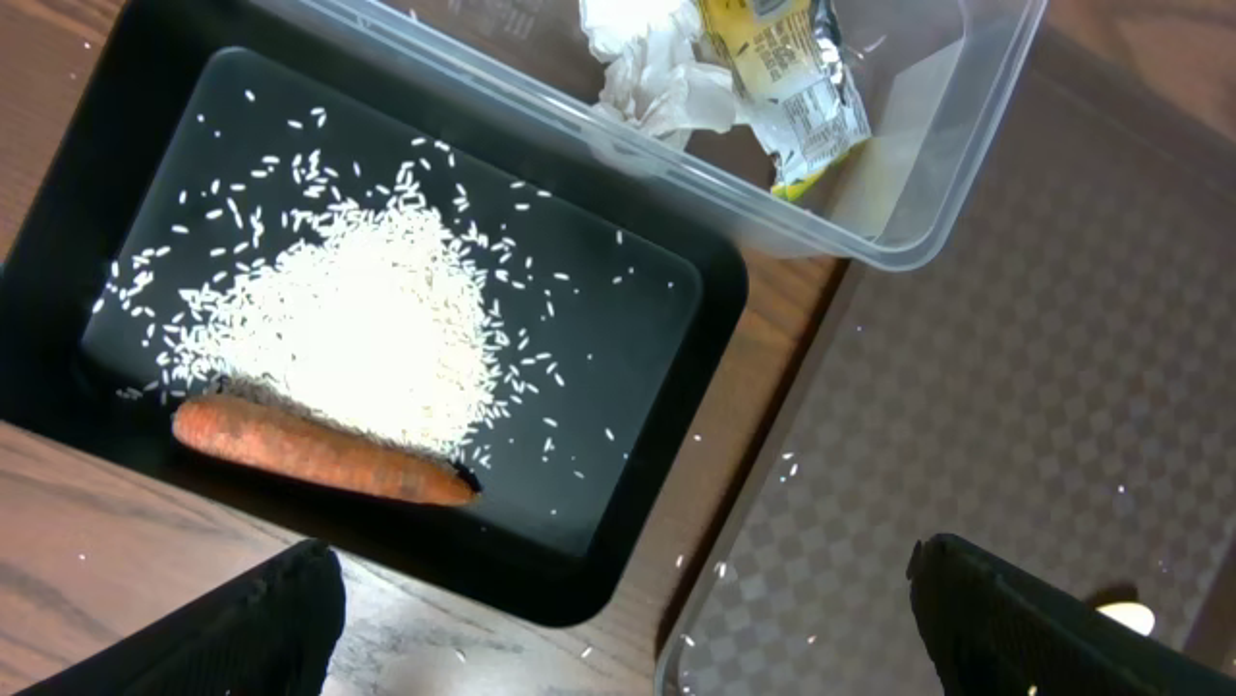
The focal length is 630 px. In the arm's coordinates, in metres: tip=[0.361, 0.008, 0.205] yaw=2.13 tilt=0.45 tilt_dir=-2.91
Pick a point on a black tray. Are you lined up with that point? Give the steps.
Black tray: at (530, 551)
Going straight down, the gripper lands at: (553, 406)
Error right in the image ≈ -0.011 m
Error up in the image ≈ -0.071 m
Image right, in the arm's axes = (cos(yaw), sin(yaw)) = (cos(2.13), sin(2.13)) = (-0.531, 0.848)
Image up, in the arm's axes = (-sin(yaw), cos(yaw)) = (-0.848, -0.531)
Move = error right × image right + error up × image up = -0.011 × (-0.531, 0.848) + (-0.071) × (-0.848, -0.531) = (0.066, 0.028) m
New position = tip + move = (0.361, 0.008) + (0.066, 0.028) = (0.427, 0.036) m
Length of the move = √(0.066² + 0.028²) = 0.072 m
Lined up (within 0.02 m)? 0.072 ≥ 0.02, so no
